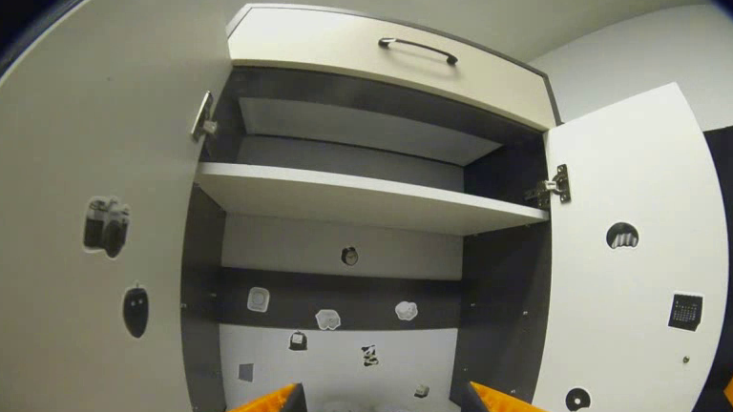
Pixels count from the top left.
1. Where along the depth axis is the handle at pixel (422, 49), counting from the camera? Give it in inches. Leave out the unit.
15.9
2. How far is the point at (303, 219) from me, looking through this camera? Give it in inches. Leave out the unit.
22.2
3. Where along the depth axis is the point at (440, 399), counting from the camera? Give it in inches. Leave out the unit.
21.4
4. Which of these is closer to the viewer: the point at (165, 142) or the point at (198, 380)?
point at (165, 142)
5. How far is the point at (265, 263) from where the picture was taken? Give it in inches. Leave out the unit.
20.7
